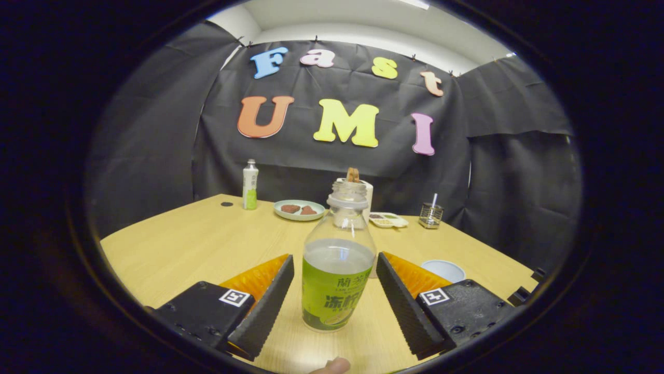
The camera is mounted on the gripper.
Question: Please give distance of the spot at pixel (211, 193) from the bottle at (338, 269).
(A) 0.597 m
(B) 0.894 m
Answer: (B)

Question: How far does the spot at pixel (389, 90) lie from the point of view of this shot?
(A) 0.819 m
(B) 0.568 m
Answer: (A)

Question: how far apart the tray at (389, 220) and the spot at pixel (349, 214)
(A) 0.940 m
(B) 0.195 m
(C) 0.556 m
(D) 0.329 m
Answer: (C)

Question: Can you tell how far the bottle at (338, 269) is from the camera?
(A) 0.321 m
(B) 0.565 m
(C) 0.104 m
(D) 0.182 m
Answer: (C)

